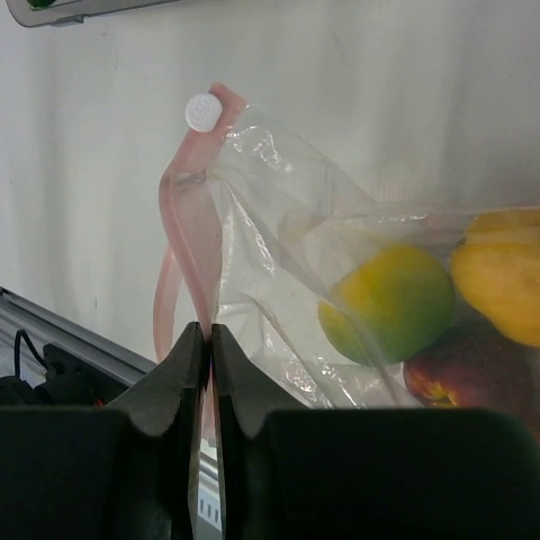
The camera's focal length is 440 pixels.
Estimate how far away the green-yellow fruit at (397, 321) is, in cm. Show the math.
Physical size ≈ 6.3 cm
Endpoints: (360, 267), (418, 351)
Size in the image = √((418 − 360)² + (351 − 267)²) = 102 px
Distance from the camera = focal length × physical size / size in the image = 440 × 6.3 / 102 = 27.2 cm
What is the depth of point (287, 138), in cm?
33.3
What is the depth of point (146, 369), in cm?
51.7
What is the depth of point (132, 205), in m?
0.47
